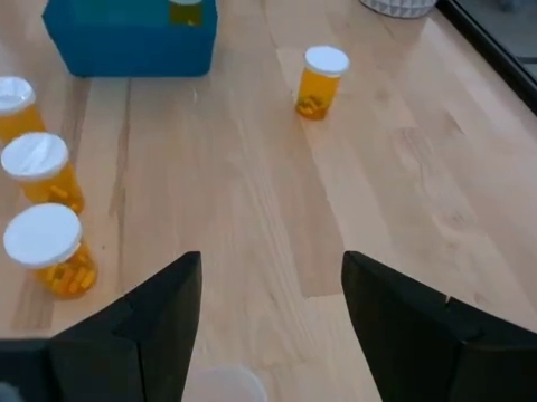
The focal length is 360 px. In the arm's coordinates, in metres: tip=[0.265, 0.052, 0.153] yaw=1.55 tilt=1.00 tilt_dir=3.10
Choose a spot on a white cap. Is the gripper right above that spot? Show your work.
White cap: pixel (41, 235)
Going straight down, the gripper lands at: (242, 378)
Error right in the image ≈ -0.128 m
Error up in the image ≈ 0.068 m
Image right, in the arm's axes = (cos(yaw), sin(yaw)) = (cos(1.55), sin(1.55)) = (0.021, 1.000)
Image up, in the arm's axes = (-sin(yaw), cos(yaw)) = (-1.000, 0.021)
Move = error right × image right + error up × image up = -0.128 × (0.021, 1.000) + 0.068 × (-1.000, 0.021) = (-0.071, -0.127) m
New position = tip + move = (0.265, 0.052) + (-0.071, -0.127) = (0.194, -0.075) m
Distance to move = √((-0.071)² + (-0.127)²) = 0.145 m
Lined up (within 0.02 m)? 0.145 ≥ 0.02, so no
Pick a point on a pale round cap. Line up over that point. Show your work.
Pale round cap: pixel (5, 96)
Going straight down, the gripper lands at: (242, 378)
Error right in the image ≈ -0.198 m
Error up in the image ≈ 0.198 m
Image right, in the arm's axes = (cos(yaw), sin(yaw)) = (cos(1.55), sin(1.55)) = (0.021, 1.000)
Image up, in the arm's axes = (-sin(yaw), cos(yaw)) = (-1.000, 0.021)
Move = error right × image right + error up × image up = -0.198 × (0.021, 1.000) + 0.198 × (-1.000, 0.021) = (-0.202, -0.194) m
New position = tip + move = (0.265, 0.052) + (-0.202, -0.194) = (0.063, -0.142) m
Distance to move = √((-0.202)² + (-0.194)²) = 0.280 m
Lined up to begin with (within 0.02 m)? 0.280 ≥ 0.02, so no
